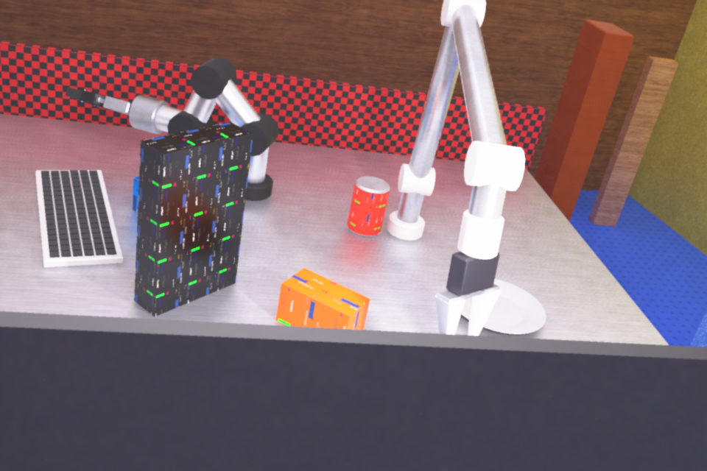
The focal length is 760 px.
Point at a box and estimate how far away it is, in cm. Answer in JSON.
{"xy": [319, 303], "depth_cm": 121.8}
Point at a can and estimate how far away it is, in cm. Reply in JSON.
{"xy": [368, 206], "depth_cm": 155.7}
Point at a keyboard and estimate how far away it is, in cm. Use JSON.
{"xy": [76, 219], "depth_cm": 142.1}
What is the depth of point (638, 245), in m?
3.981
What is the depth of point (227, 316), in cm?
126.7
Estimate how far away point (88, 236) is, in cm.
137.8
